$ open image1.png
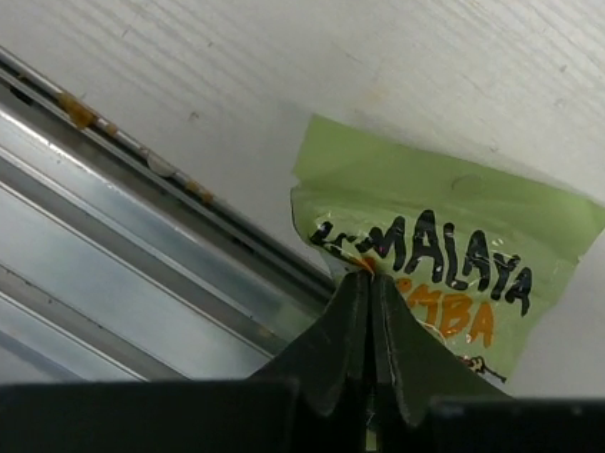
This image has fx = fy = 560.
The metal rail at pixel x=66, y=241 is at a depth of 16.6 cm.
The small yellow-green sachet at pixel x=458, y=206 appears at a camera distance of 14.7 cm.
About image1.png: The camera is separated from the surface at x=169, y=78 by 15.0 cm.
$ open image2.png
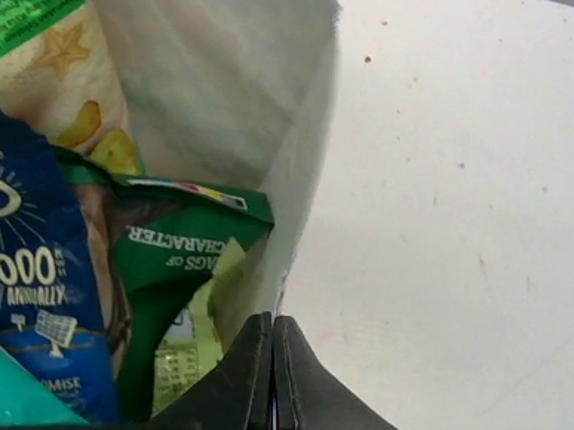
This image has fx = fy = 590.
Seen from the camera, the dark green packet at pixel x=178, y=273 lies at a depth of 21.1 cm.
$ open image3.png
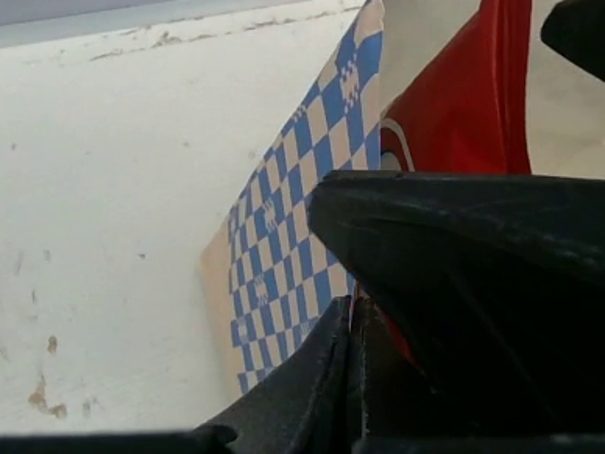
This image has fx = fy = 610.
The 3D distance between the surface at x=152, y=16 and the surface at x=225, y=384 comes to 26.3 cm.
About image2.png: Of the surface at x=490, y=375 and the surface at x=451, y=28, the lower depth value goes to the surface at x=490, y=375.
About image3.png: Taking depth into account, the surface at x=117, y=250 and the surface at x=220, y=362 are 9.4 cm apart.
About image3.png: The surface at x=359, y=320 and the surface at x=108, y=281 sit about 29.1 cm from each other.
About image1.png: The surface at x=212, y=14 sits 14.3 cm from the camera.
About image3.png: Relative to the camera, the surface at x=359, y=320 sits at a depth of 12.8 cm.
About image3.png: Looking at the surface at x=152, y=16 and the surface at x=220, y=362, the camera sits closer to the surface at x=220, y=362.
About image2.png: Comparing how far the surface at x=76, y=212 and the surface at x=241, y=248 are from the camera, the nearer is the surface at x=76, y=212.
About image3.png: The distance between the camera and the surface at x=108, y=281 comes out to 39.0 cm.
